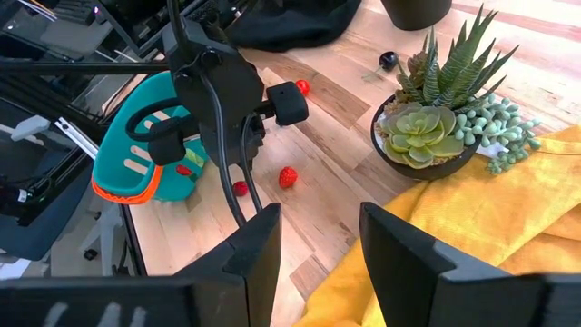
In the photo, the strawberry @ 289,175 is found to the left of the gripper.
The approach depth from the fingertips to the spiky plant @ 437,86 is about 0.161 meters.
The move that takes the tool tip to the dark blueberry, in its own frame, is 0.111 meters to the right, 0.050 meters up and 0.320 meters forward.
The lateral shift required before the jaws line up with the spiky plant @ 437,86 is 0.109 meters to the right.
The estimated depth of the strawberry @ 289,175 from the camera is 0.382 meters.
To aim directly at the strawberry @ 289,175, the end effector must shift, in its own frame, down.
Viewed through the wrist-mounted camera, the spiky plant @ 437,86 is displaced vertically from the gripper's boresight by 0.030 meters up.
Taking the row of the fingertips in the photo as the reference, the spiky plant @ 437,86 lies above it.
